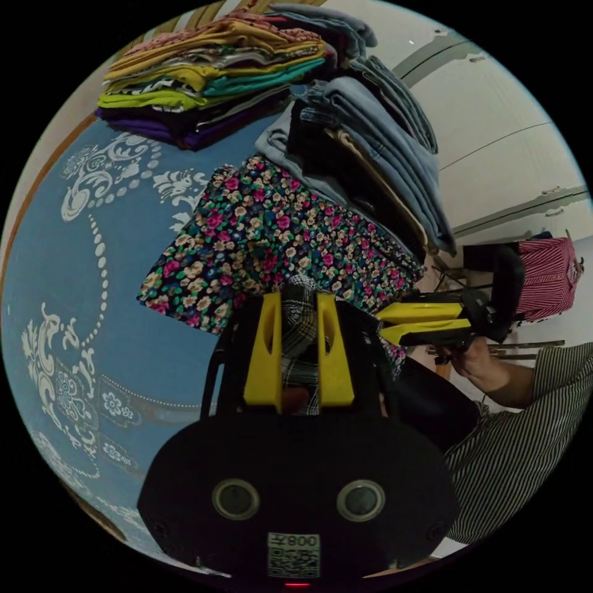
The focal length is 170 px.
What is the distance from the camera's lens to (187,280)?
157mm

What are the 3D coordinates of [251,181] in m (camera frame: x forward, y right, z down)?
(0.190, -0.060, -0.155)

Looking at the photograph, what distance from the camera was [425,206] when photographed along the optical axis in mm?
225

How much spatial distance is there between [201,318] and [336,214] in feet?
0.808

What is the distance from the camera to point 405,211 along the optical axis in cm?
25.1

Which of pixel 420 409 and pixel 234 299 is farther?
pixel 420 409

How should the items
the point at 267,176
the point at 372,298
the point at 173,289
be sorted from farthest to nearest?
the point at 372,298, the point at 267,176, the point at 173,289

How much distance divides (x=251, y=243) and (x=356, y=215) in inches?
8.20

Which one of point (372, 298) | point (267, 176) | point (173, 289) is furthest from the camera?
point (372, 298)

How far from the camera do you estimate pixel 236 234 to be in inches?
7.40

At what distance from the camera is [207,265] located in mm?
168

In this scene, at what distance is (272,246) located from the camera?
0.709ft

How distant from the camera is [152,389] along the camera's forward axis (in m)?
0.172

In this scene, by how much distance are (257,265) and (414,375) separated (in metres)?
0.403

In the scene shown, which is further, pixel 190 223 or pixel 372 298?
pixel 372 298

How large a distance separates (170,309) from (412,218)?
1.282 feet

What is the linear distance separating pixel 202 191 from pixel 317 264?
0.220m

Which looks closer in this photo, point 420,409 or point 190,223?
point 190,223

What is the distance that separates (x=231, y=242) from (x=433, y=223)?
352mm

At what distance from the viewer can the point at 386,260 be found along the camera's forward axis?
29.8 cm

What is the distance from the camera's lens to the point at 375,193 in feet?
0.830

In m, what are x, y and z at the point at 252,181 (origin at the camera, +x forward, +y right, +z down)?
(0.191, -0.059, -0.156)

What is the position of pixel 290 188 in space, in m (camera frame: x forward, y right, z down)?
(0.216, -0.011, -0.160)
